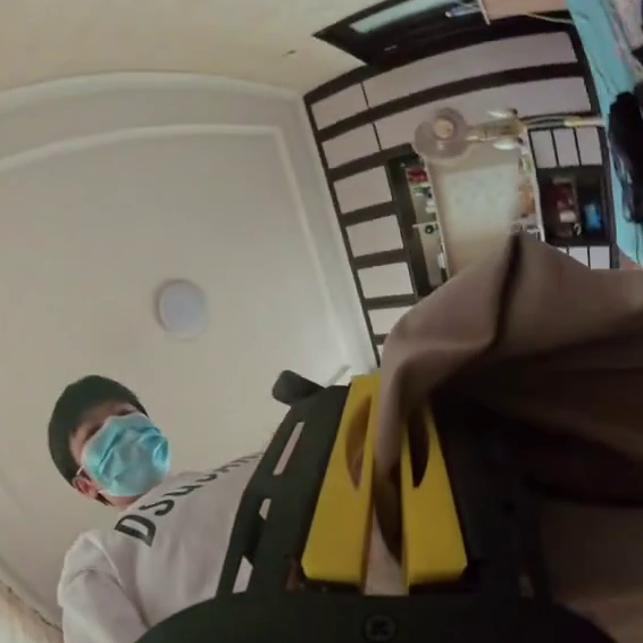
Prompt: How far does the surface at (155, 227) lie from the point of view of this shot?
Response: 2.52 metres.

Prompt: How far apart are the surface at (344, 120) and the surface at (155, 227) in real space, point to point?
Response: 2.75 metres.

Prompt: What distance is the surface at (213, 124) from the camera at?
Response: 2.95 metres.

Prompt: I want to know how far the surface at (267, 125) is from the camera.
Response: 3.53 metres.

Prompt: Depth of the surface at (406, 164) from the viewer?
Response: 3.81 metres.

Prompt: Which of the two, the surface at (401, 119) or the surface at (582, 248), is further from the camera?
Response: The surface at (401, 119).

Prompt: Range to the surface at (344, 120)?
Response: 3.81 metres.

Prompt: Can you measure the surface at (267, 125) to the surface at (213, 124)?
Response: 0.80 metres.

